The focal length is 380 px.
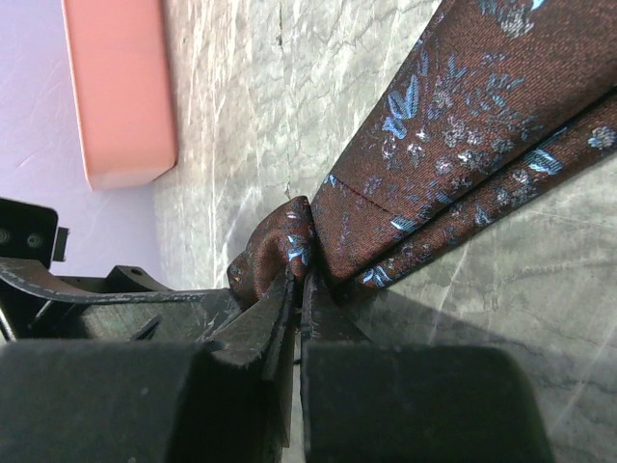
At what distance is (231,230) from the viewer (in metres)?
0.257

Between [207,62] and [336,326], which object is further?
[207,62]

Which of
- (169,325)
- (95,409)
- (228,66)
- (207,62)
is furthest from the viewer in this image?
(207,62)

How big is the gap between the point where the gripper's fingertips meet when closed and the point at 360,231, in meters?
0.045

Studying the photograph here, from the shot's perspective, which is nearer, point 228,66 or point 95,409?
point 95,409

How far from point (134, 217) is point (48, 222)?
439 millimetres

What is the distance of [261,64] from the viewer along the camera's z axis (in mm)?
184

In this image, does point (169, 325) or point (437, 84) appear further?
point (169, 325)

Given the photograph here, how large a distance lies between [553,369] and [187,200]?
350 millimetres

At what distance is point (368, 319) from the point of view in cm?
13.1

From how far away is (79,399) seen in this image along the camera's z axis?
0.100ft

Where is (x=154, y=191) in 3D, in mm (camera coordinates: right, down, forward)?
(-248, -58, 580)

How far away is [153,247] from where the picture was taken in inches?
26.13

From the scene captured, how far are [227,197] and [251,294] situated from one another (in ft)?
0.381

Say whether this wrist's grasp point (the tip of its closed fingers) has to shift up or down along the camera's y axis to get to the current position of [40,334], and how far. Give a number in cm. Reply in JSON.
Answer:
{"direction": "down", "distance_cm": 2.8}

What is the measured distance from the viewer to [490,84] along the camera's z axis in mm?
69

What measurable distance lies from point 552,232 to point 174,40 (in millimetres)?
371

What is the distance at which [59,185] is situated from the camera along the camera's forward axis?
0.588 meters

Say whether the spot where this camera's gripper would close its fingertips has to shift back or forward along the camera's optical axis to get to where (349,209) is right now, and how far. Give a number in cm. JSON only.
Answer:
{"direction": "back", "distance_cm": 3.4}

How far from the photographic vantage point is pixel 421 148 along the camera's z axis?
0.086m

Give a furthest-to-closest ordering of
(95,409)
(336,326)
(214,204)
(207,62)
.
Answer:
(214,204) > (207,62) > (336,326) > (95,409)

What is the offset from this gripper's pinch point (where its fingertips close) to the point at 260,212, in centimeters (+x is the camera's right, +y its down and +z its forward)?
(-2.5, -2.8, 5.9)

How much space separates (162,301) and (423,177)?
0.120 metres

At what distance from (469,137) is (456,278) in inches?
1.47

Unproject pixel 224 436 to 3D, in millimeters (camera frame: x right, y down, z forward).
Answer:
(-11, 24, 44)

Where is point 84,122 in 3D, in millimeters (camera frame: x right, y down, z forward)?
(-208, -96, 337)

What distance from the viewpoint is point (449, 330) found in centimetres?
10.0
